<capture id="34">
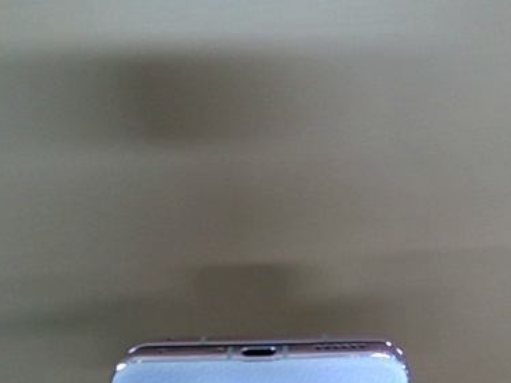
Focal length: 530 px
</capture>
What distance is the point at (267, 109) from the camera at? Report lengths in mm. Somewhere near 195 millimetres.
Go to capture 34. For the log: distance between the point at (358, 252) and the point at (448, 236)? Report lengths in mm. About 38 millimetres apart.
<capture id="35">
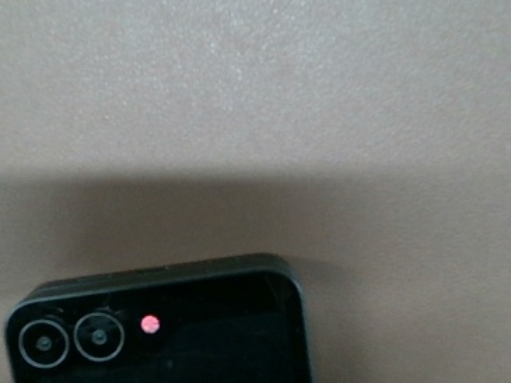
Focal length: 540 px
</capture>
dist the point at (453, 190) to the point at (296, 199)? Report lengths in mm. I'd say 39 millimetres.
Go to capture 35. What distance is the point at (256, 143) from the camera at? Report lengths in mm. Close to 134 millimetres.
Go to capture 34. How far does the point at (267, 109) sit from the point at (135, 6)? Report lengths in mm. I get 55 millimetres.
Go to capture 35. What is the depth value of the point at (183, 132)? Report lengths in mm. Depth: 133 millimetres.
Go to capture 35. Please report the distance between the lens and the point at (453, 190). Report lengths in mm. Close to 140 millimetres.
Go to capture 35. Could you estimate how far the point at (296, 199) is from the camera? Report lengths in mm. The camera is 137 millimetres from the point at (296, 199).
